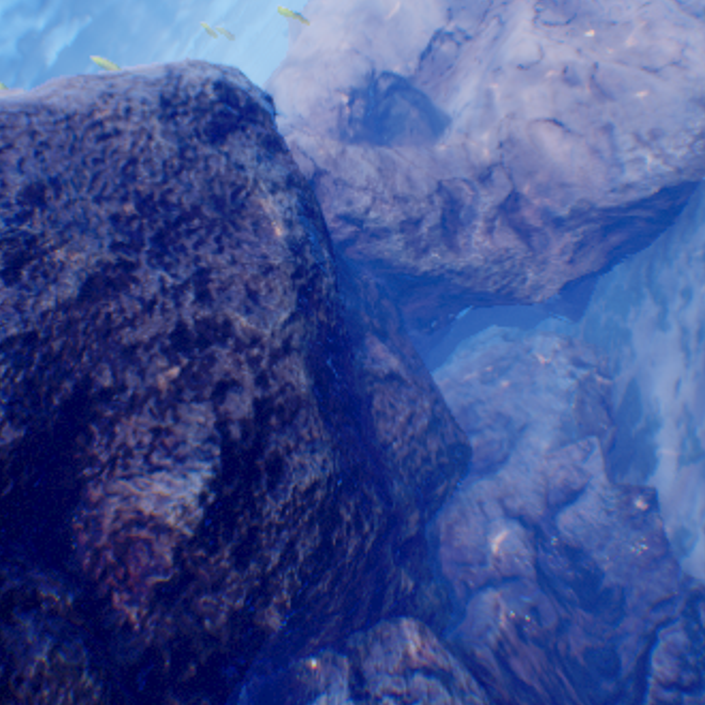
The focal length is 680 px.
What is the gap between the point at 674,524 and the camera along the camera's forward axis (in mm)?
7192

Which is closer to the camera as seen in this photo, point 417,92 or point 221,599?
point 221,599

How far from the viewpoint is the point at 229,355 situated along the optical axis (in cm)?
478

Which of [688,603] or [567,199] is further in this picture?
[567,199]

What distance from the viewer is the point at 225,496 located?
13.8 ft

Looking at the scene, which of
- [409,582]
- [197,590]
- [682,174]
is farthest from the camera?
[682,174]

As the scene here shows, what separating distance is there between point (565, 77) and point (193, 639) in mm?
7305

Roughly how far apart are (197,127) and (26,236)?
1744 mm

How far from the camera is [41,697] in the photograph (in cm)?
325

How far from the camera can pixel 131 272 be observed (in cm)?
454

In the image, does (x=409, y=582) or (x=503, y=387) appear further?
(x=503, y=387)

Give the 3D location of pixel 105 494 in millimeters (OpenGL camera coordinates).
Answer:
(-1449, -796, -4129)

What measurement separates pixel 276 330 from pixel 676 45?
658cm

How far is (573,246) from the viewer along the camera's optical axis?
8.47 m

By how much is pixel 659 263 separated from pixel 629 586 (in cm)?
363

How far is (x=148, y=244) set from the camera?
15.4 ft

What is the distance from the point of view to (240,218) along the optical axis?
524 centimetres

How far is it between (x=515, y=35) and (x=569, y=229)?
2.68 metres

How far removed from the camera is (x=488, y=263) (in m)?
8.32

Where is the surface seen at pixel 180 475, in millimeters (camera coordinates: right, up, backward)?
(-1016, -686, -4141)

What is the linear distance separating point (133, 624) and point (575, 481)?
5.71 m

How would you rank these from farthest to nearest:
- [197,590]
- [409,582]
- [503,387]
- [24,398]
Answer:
[503,387]
[409,582]
[197,590]
[24,398]

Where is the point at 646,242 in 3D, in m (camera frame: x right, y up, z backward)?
(3.70, 1.44, -8.62)
